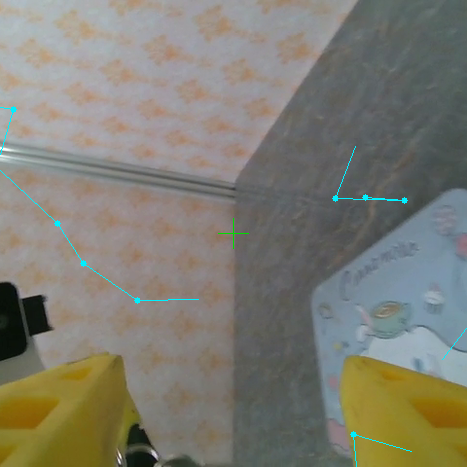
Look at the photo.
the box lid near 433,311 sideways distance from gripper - right 11.0 cm
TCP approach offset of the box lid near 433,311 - 9.9 cm
